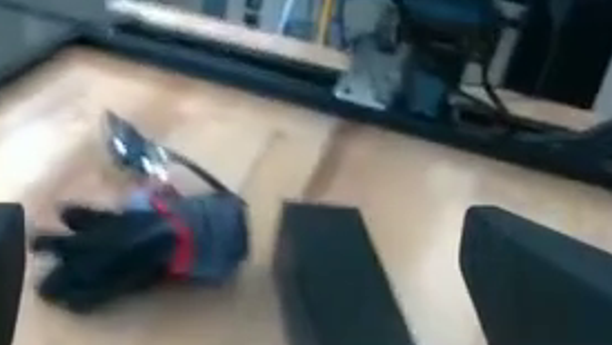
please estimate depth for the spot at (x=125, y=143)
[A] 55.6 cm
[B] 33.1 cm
[A] 55.6 cm
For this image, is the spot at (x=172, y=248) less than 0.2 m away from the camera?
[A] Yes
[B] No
[B] No
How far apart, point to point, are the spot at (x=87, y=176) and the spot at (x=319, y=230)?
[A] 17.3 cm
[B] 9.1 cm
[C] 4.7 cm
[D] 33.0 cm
[A] 17.3 cm
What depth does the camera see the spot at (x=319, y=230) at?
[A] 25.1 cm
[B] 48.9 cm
[B] 48.9 cm
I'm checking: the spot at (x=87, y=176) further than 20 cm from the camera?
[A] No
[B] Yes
[B] Yes
